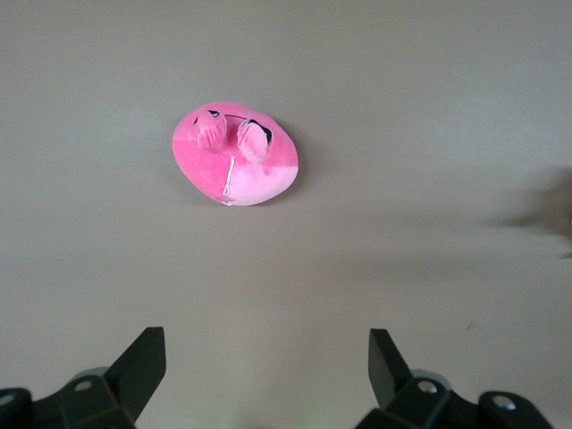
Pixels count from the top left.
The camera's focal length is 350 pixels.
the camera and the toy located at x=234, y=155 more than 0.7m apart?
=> No.
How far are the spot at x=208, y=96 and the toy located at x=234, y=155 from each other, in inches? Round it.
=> About 7in.
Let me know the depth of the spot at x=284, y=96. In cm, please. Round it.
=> About 58cm.
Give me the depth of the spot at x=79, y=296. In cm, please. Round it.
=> About 65cm.
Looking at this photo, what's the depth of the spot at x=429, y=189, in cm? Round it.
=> About 59cm.
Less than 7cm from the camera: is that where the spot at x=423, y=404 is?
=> No.
